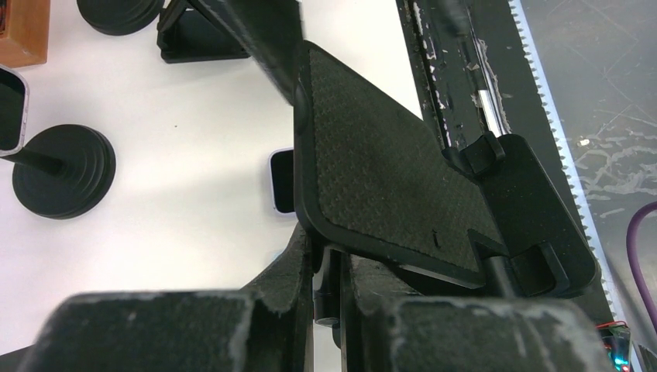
Question: What's the lateral misalignment of the black folding phone stand at pixel <64, 160> relative to the jaws? (Unit: millimeters)
Answer: left 303

Question: Robot self-check: advance 81 mm in gripper direction; still short of the black folding phone stand at pixel <64, 160>?
Answer: yes

